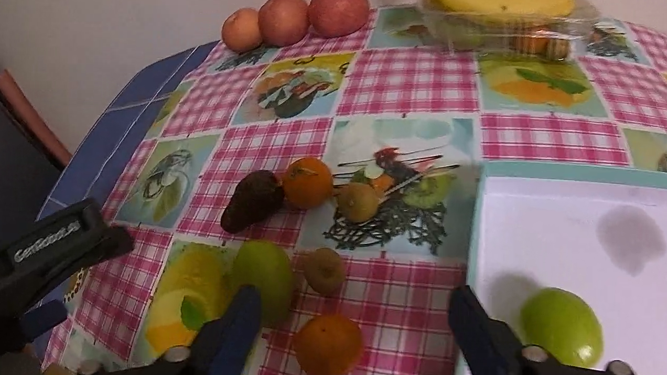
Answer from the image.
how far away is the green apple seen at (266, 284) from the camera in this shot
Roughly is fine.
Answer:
17 cm
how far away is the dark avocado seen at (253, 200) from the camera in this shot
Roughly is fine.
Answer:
22 cm
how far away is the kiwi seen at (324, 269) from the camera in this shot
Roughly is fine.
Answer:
18 cm
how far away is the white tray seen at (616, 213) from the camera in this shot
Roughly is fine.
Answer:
16 cm
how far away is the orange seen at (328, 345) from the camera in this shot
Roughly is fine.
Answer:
15 cm
